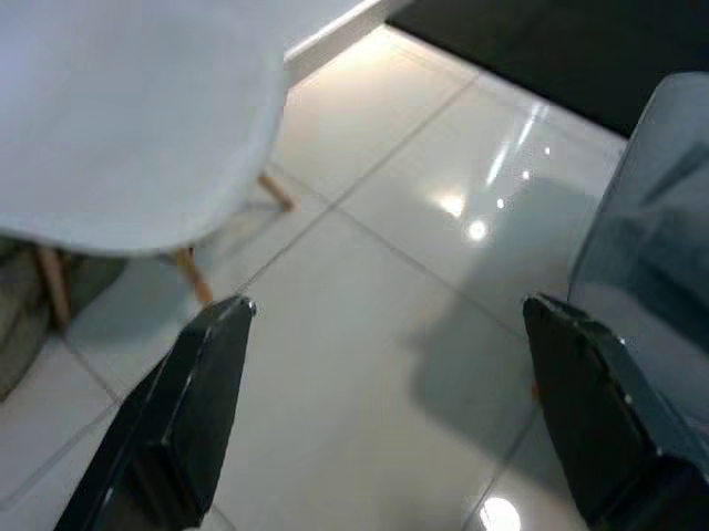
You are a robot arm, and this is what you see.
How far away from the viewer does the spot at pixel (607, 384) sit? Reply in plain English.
Depth: 7.5 cm.
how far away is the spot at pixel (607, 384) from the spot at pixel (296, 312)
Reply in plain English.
Straight line: 83.9 cm.
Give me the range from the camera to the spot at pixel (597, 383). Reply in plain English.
Estimated at 7.8 cm.
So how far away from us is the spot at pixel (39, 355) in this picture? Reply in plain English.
Around 85.3 cm.
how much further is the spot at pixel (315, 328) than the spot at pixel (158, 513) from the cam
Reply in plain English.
The spot at pixel (315, 328) sits 81.0 cm further back.
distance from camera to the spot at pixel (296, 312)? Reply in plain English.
About 89.5 cm from the camera.
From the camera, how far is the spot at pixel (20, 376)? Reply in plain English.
81.5 cm from the camera.
